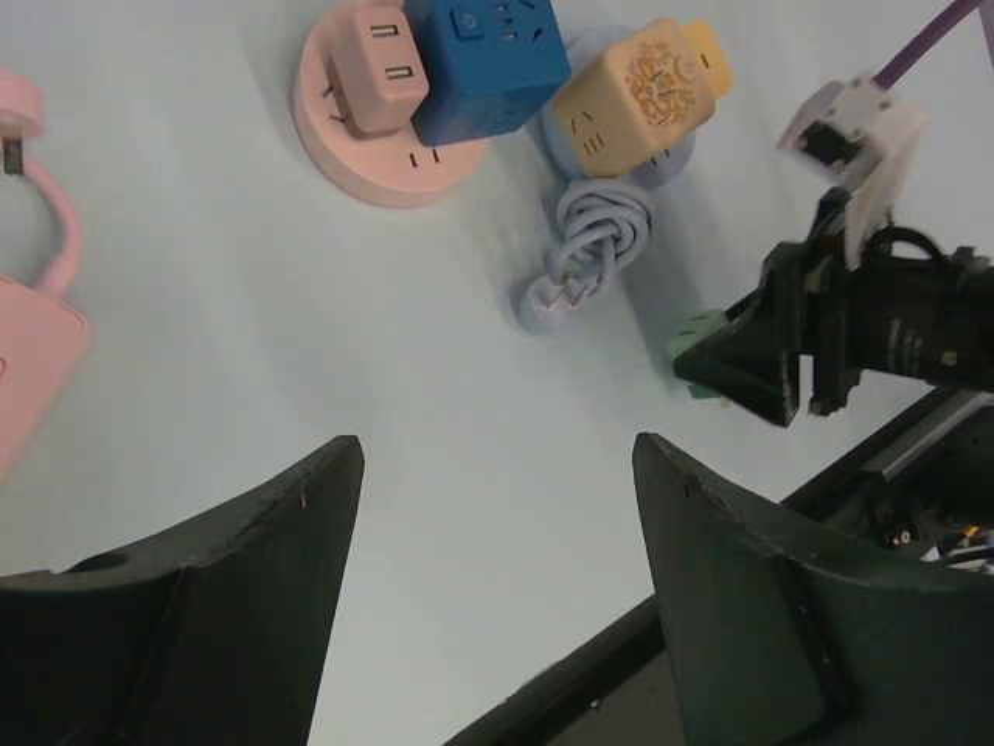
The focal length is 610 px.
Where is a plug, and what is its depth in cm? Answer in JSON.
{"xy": [491, 53], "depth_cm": 26.0}
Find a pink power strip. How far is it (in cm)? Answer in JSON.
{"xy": [42, 334], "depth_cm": 23.9}
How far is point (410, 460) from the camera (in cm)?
32.9
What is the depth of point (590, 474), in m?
0.38
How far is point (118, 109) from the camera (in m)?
0.27
